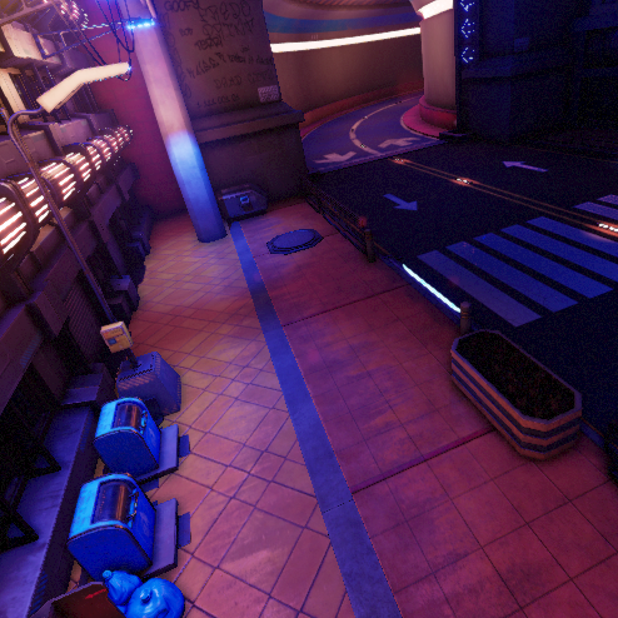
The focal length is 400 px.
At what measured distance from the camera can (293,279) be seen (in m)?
12.5

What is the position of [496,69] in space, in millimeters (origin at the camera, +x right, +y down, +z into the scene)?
(10557, -13514, 20768)

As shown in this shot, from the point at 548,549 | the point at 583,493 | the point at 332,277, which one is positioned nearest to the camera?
the point at 548,549

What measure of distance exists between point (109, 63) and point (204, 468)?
18896 mm

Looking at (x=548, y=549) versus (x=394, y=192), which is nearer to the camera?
(x=548, y=549)

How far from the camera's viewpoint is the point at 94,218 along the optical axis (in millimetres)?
11429

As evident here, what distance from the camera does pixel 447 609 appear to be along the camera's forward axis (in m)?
4.74

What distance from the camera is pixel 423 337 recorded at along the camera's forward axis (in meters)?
8.85

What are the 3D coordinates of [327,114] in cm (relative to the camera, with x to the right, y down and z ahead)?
(242, -2480, 4903)

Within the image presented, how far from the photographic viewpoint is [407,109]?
42.9 meters

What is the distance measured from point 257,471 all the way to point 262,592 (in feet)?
5.88

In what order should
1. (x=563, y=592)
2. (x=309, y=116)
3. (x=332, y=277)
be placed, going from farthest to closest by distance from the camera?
(x=309, y=116)
(x=332, y=277)
(x=563, y=592)

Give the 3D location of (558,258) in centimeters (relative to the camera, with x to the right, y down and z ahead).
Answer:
(711, -145, 1073)

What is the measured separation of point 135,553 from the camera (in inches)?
225

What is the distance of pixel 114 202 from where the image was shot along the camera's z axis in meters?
14.6

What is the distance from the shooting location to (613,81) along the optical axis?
64.2 feet

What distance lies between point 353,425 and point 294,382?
1.76 metres

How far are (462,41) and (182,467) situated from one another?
28.1 meters

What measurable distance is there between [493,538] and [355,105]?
2284 inches

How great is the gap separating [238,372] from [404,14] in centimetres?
6346

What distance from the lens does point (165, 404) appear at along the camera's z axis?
847 centimetres

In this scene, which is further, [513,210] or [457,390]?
[513,210]

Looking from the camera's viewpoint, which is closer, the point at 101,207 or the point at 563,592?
the point at 563,592
